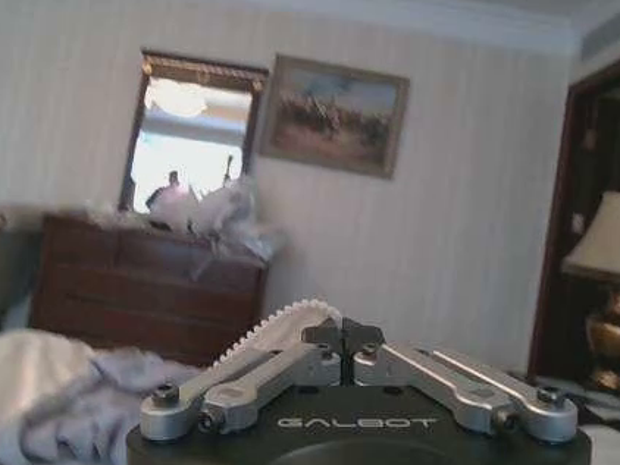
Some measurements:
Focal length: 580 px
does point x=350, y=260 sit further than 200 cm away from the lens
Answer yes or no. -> yes
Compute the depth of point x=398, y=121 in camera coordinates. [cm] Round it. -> The depth is 341 cm.
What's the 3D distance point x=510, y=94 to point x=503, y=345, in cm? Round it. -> Approximately 150 cm.
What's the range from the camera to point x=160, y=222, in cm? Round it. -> 303 cm from the camera.
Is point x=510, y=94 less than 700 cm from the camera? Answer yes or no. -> yes
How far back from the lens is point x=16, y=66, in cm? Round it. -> I'd estimate 338 cm.
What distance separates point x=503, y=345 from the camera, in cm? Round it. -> Close to 343 cm.
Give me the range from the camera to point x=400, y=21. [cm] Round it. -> Around 341 cm.
